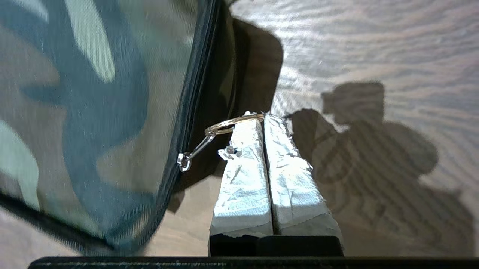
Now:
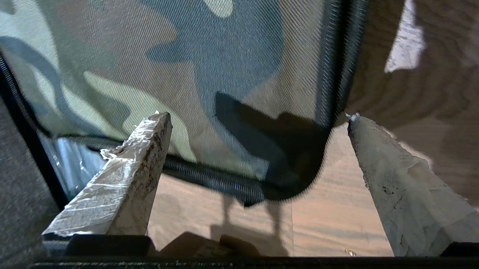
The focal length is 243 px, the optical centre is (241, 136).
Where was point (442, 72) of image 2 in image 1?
hidden
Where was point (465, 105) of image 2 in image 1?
hidden
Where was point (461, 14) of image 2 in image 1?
[299, 127]
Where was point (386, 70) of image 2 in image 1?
hidden
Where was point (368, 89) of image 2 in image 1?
hidden
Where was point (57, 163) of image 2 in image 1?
out of view
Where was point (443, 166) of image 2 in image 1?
hidden
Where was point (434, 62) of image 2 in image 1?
hidden
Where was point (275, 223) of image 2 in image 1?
out of view
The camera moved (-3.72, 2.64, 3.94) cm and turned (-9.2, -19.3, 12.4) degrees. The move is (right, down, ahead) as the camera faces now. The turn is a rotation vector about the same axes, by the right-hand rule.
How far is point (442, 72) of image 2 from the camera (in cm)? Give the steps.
Same point in image 1: hidden, so can't triangulate
Depth ≈ 22.7 cm
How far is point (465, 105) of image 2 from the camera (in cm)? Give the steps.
Same point in image 1: hidden, so can't triangulate
Depth ≈ 22.8 cm
